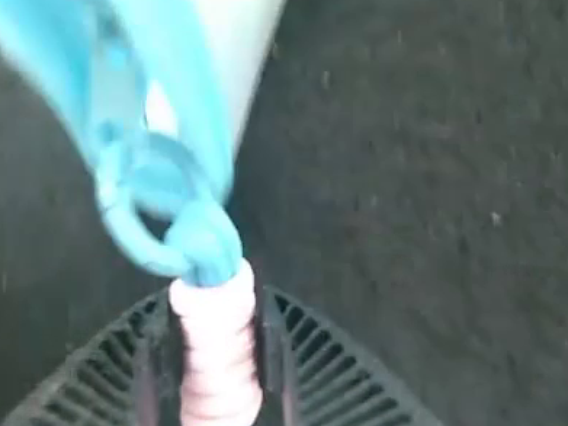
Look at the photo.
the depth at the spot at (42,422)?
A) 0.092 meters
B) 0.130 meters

A) 0.092 meters

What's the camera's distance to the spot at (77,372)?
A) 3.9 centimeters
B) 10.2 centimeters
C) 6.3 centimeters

B) 10.2 centimeters

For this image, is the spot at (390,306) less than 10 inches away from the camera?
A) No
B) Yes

B) Yes

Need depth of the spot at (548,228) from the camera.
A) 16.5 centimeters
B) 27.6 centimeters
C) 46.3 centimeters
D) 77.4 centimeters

A) 16.5 centimeters

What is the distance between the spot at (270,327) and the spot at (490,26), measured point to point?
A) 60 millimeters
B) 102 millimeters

B) 102 millimeters

